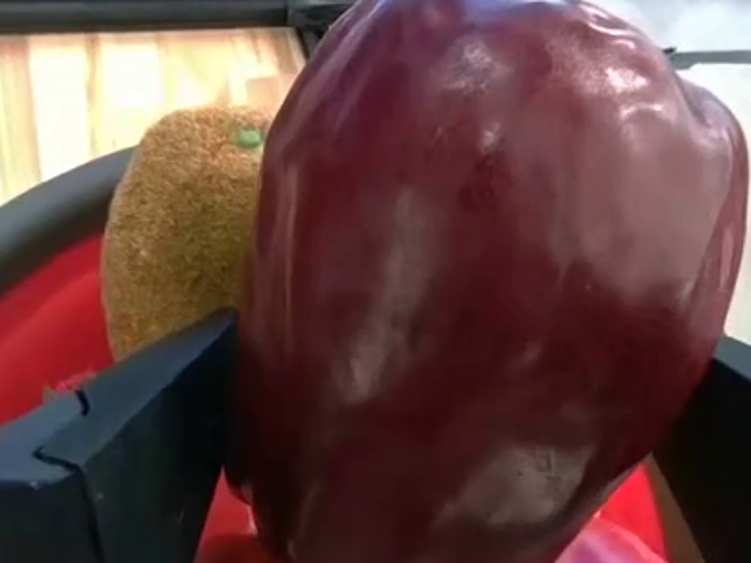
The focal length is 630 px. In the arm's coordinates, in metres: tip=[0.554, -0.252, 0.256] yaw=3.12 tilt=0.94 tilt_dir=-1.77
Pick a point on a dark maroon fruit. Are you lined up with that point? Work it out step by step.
Dark maroon fruit: at (488, 256)
Going straight down, the gripper lands at: (448, 340)
Error right in the image: about -0.010 m (measured in the arm's xy plane; from this camera angle, the point appears right of the landing spot)
Error up in the image: about -0.008 m (measured in the arm's xy plane; from this camera angle, the point appears above the landing spot)
Image right, in the arm's axes = (cos(yaw), sin(yaw)) = (cos(3.12), sin(3.12)) = (-1.000, 0.022)
Image up, in the arm's axes = (-sin(yaw), cos(yaw)) = (-0.022, -1.000)
Move = error right * image right + error up * image up = -0.010 * (-1.000, 0.022) + (-0.008) * (-0.022, -1.000) = (0.010, 0.008) m
Target = tip + move = (0.554, -0.252) + (0.010, 0.008) = (0.564, -0.244) m
Length of the move = sqrt(0.010^2 + 0.008^2) = 0.013 m
Lined up (within 0.02 m)? 0.013 < 0.02, so yes
